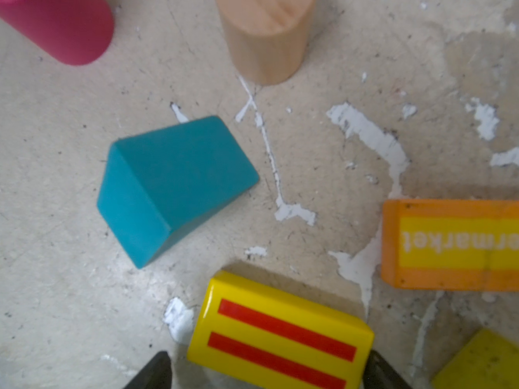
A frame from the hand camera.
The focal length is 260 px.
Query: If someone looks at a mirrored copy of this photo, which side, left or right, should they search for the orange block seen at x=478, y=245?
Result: left
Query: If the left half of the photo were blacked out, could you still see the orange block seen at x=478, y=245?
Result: yes
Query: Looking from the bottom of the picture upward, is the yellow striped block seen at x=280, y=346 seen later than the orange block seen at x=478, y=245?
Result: no
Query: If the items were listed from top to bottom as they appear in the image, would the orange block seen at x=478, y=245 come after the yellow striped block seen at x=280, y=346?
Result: no
